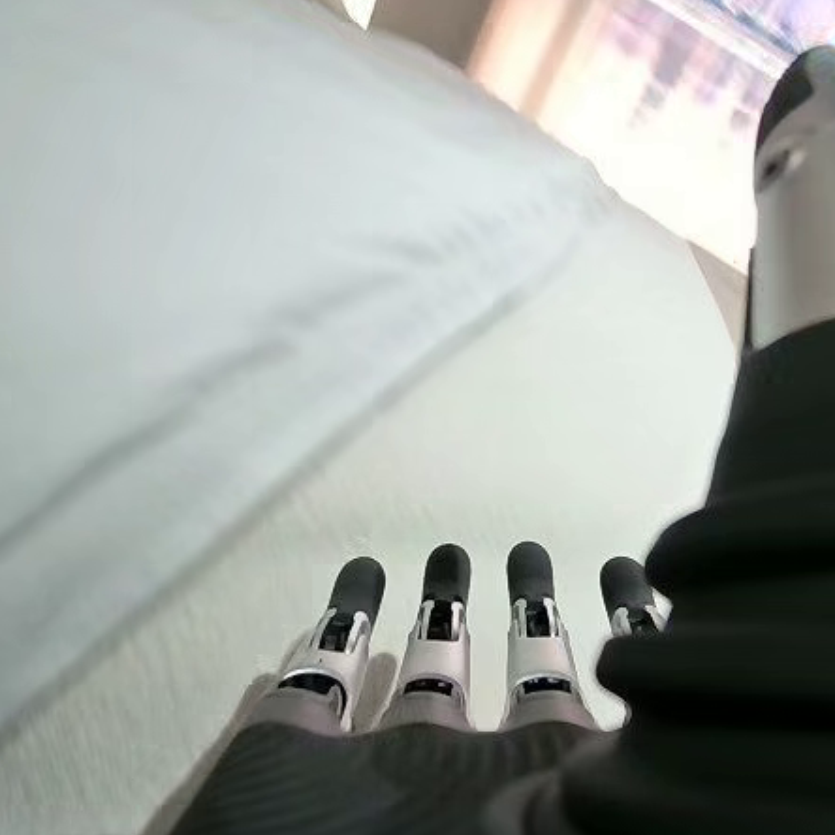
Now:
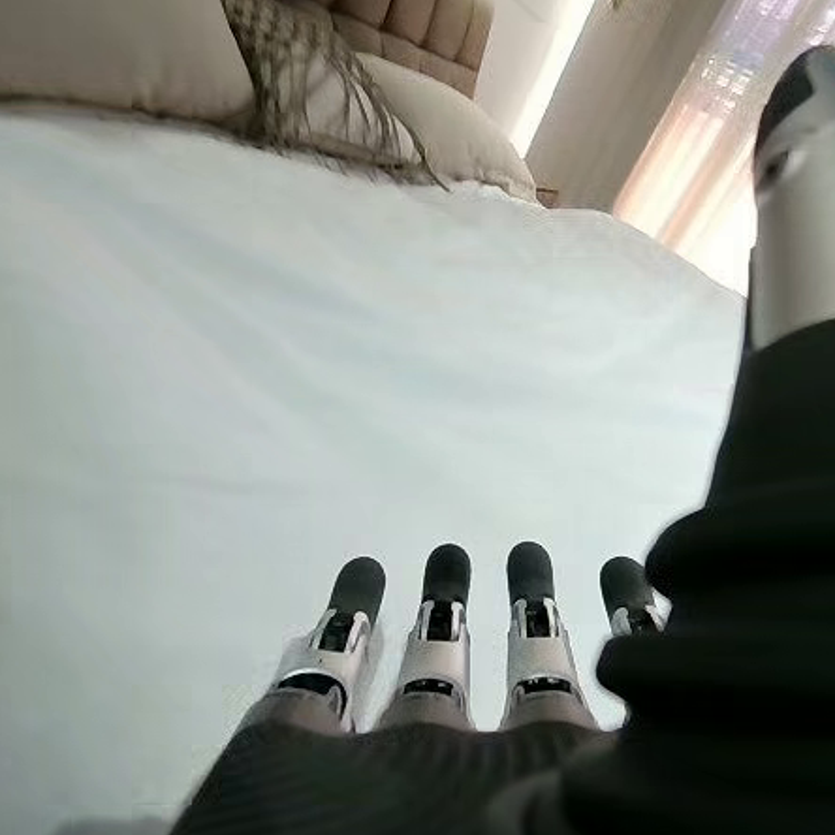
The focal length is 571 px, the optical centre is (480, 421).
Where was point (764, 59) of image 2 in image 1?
out of view
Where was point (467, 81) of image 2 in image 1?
out of view
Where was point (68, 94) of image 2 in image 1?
out of view
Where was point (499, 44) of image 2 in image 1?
out of view
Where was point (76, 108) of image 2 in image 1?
out of view
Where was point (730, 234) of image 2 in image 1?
[572, 108]
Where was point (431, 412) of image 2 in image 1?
[52, 19]
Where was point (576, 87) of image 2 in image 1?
out of view
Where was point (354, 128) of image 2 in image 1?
out of view
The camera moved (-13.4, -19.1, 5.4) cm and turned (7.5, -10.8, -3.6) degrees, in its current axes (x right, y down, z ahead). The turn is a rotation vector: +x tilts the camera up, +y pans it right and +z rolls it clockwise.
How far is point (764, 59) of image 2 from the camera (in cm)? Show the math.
Same point in image 1: out of view, so can't triangulate
Depth: about 231.0 cm
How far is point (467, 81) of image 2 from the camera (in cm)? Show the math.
Same point in image 1: out of view, so can't triangulate
Depth: about 180.9 cm
